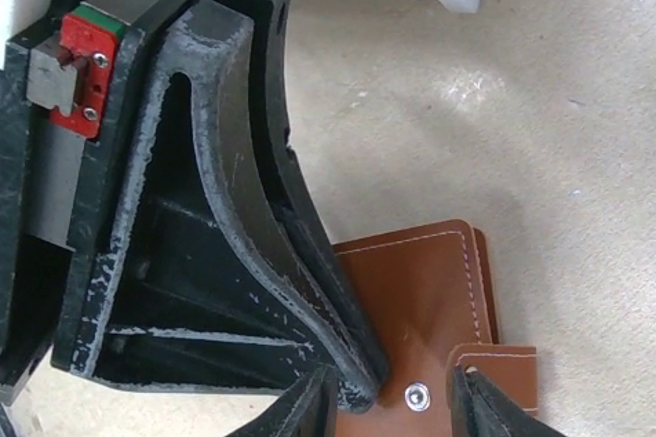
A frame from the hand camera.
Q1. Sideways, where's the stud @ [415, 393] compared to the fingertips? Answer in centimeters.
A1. right: 0.6 centimetres

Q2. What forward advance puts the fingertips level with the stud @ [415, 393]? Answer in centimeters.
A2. 1.3 centimetres

